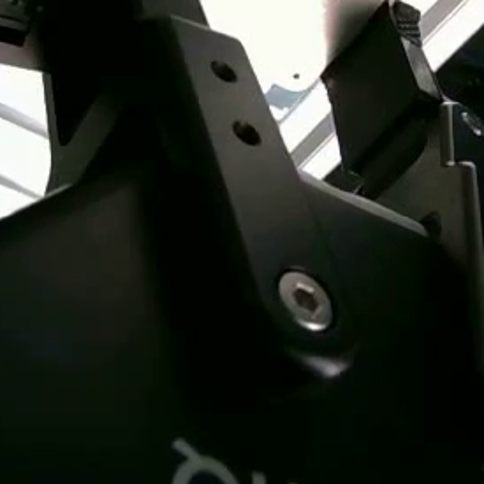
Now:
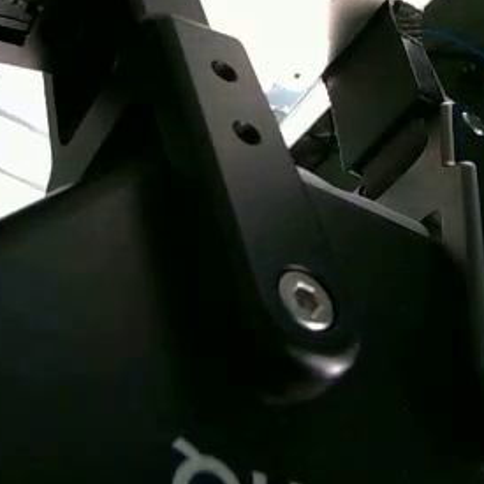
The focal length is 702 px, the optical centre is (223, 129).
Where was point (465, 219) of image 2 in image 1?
on the gripper
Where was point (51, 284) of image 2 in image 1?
on the gripper
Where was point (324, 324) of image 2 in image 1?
on the gripper
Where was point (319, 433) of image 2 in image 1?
on the gripper
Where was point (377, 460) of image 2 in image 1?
on the gripper
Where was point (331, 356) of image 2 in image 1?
on the gripper
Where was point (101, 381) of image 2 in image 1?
on the gripper
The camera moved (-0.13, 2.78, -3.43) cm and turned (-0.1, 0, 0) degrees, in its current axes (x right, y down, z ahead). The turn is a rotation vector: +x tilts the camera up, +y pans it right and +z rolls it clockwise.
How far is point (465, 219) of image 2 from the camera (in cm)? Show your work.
In image 1: it moves with the camera, so can't triangulate
Depth ≈ 10.0 cm
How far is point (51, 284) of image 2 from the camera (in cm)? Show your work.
In image 1: it moves with the camera, so can't triangulate
Depth ≈ 6.6 cm
